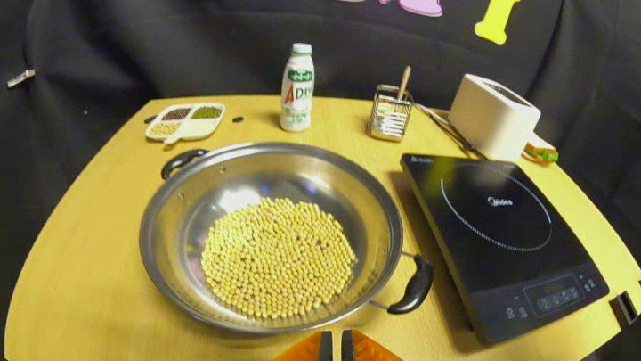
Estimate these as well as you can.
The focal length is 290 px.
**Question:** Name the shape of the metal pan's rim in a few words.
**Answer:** Round, like a circle

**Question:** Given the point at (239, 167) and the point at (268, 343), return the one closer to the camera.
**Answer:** The point at (268, 343)

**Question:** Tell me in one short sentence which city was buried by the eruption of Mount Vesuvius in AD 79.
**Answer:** Pompeii was buried by the eruption of Mount Vesuvius in AD 79.

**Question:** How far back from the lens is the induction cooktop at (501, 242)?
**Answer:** 29.9 cm

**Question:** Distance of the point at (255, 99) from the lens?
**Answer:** 72.9 cm

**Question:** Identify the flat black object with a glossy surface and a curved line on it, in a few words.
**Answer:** An induction cooktop

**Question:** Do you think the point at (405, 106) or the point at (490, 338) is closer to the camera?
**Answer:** The point at (490, 338)

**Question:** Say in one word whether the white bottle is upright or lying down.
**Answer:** Upright

